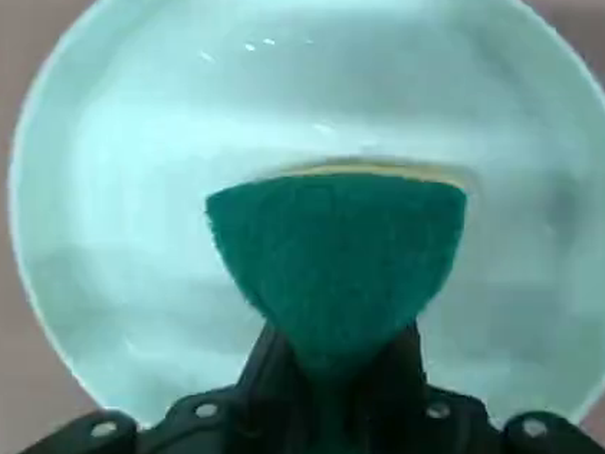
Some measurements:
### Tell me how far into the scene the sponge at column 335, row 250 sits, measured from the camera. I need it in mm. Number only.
127

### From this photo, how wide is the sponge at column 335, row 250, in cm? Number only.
5.0

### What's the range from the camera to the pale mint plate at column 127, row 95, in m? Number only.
0.162

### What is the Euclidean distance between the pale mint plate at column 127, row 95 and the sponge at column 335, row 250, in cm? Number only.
8.3

